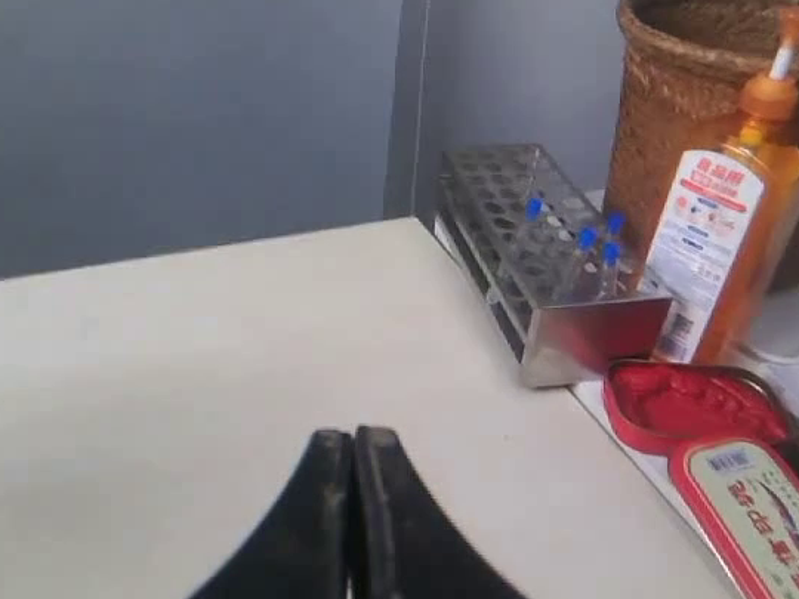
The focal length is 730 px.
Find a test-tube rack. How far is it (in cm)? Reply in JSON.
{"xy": [564, 330], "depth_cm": 57.2}
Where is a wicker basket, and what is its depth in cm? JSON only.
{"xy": [673, 73], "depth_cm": 60.6}
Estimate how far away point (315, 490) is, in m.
0.09
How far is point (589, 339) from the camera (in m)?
0.58
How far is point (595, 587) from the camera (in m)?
0.47
